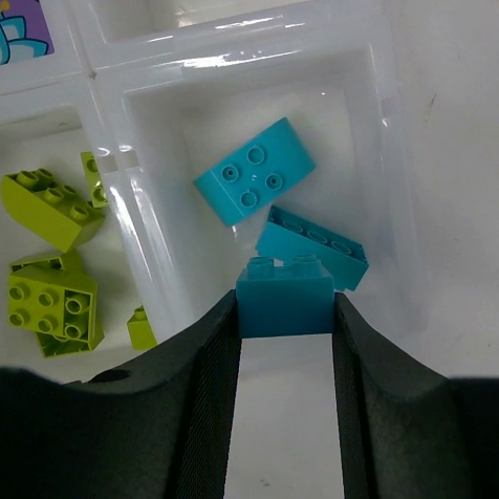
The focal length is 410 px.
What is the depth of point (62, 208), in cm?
22.6
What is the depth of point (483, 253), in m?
0.271
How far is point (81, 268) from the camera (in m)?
0.255
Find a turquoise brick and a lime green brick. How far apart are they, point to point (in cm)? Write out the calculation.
Turquoise brick: pixel (260, 171), depth ≈ 21.1 cm
Lime green brick: pixel (50, 302), depth ≈ 22.3 cm
Offset in the image plane ≈ 13.6 cm
Depth offset = 22.3 − 21.1 = 1.2 cm
Total distance = √(offset in the image plane² + depth offset²) = √(13.6² + 1.2²) = 13.7 cm
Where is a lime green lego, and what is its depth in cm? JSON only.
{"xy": [50, 210], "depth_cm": 22.1}
